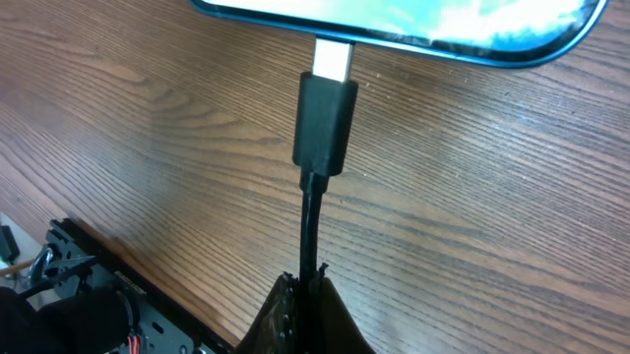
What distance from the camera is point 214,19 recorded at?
318 mm

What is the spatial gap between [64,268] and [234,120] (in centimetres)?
26.0

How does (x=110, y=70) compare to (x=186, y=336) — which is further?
(x=110, y=70)

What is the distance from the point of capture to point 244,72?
30.4cm

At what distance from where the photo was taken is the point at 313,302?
0.264 ft

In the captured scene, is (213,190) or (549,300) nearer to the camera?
(549,300)

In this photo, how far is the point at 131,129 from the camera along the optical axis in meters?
0.361

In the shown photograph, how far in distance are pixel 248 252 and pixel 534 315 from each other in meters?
0.231

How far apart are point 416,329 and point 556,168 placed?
15.4 centimetres

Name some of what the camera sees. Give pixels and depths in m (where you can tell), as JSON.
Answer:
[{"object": "connector", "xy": [325, 124], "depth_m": 0.081}, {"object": "black charger cable", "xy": [312, 221]}]

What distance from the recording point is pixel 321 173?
0.085 metres

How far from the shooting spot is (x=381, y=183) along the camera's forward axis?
10.12 inches

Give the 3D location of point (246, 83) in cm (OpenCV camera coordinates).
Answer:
(-6.2, -8.8, 30.3)

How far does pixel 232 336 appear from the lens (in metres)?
0.311

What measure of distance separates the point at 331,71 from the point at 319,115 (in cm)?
1.1

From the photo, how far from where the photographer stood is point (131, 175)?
36.1 centimetres

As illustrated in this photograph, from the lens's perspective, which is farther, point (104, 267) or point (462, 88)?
point (104, 267)

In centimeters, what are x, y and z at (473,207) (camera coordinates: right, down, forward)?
(11.8, 2.4, 23.2)
